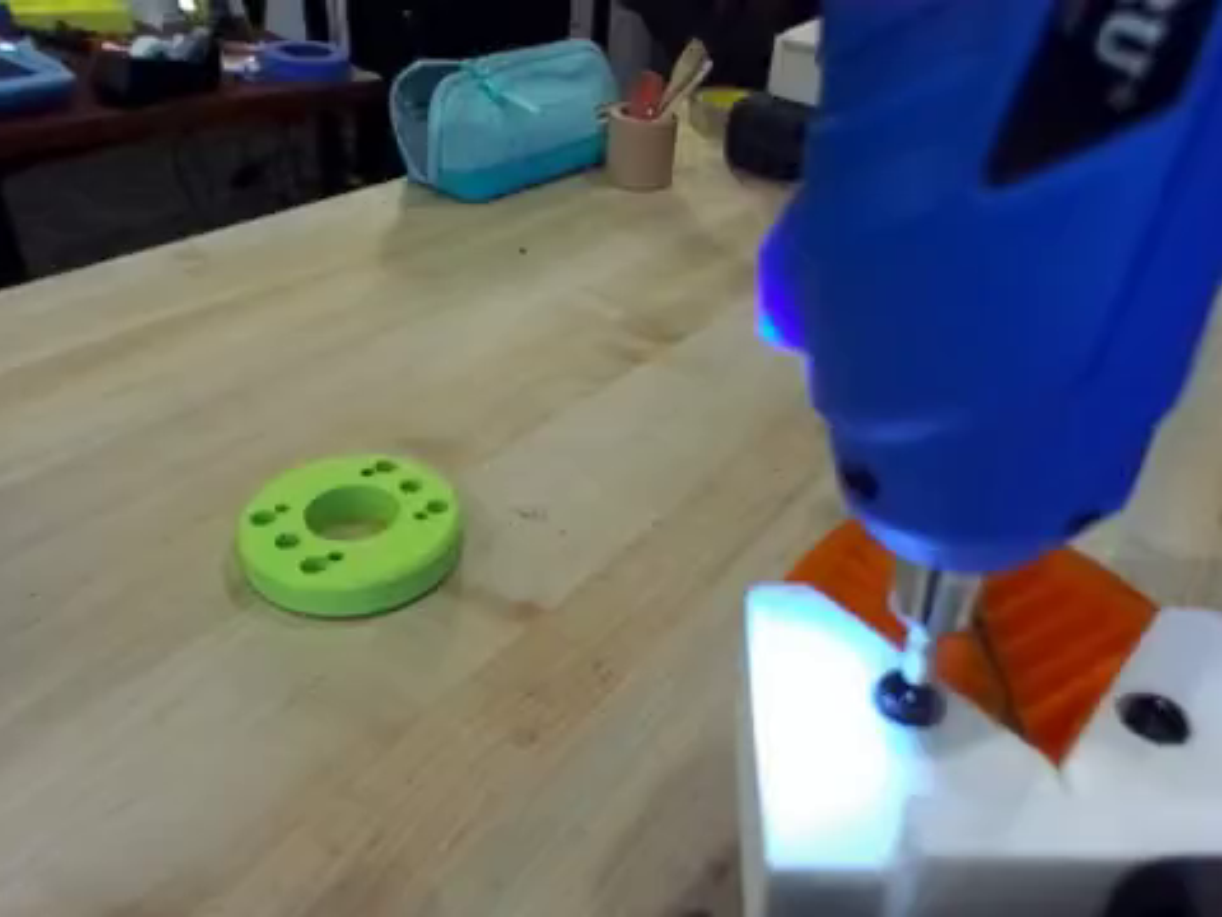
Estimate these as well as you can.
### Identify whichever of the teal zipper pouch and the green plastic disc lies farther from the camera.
teal zipper pouch

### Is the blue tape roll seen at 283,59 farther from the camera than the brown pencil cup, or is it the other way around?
blue tape roll

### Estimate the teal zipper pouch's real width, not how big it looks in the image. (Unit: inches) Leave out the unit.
4.1

